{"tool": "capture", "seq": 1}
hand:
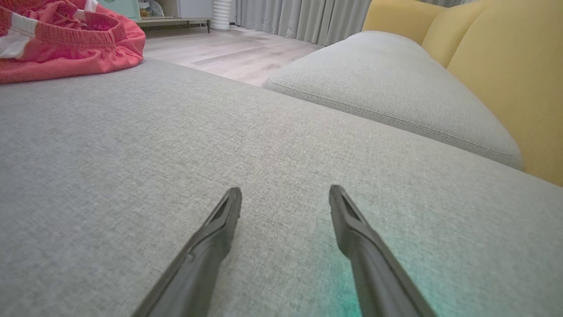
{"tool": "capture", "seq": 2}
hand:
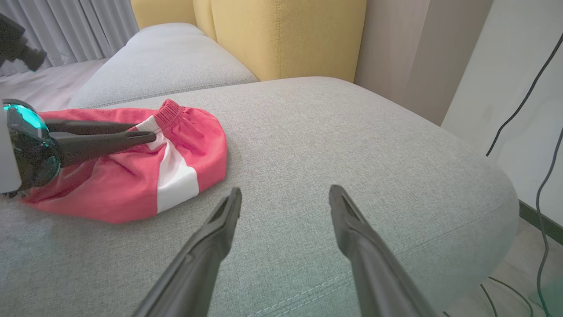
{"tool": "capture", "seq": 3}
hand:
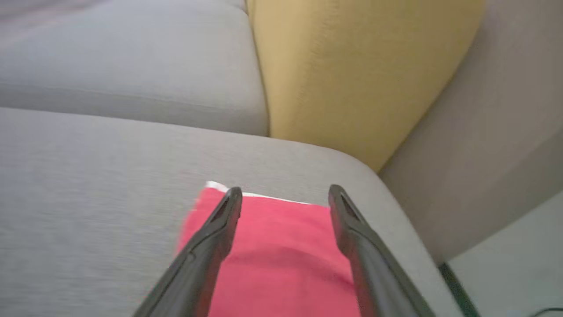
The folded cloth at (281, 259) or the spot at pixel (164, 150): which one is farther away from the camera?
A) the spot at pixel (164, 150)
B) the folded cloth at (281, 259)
A
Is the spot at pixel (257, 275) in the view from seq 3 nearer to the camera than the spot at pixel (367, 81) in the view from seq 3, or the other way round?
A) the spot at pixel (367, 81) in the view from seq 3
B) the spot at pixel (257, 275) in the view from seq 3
B
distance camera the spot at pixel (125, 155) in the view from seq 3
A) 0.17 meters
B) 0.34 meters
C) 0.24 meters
C
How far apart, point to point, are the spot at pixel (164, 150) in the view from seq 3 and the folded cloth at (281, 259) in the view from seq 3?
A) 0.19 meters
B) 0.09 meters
A
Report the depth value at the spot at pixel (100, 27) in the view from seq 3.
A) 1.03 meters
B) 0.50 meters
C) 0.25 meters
B
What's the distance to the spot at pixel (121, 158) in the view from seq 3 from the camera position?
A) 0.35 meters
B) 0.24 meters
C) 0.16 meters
B
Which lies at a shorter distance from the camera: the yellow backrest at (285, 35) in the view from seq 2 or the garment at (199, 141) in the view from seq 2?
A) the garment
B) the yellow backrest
A
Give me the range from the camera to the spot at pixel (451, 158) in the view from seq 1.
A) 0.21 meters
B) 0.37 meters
A
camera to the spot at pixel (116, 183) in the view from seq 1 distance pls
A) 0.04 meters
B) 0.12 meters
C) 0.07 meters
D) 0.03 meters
B
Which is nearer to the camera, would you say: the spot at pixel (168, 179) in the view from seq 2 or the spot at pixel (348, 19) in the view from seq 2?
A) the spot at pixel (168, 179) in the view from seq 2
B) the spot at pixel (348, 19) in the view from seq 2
A
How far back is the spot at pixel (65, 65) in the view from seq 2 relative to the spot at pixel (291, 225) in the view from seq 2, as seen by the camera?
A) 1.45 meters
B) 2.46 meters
B
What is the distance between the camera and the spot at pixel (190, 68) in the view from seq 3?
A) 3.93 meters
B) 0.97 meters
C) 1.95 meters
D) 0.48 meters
D
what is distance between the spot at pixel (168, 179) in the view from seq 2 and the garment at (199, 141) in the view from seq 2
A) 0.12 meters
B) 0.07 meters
B
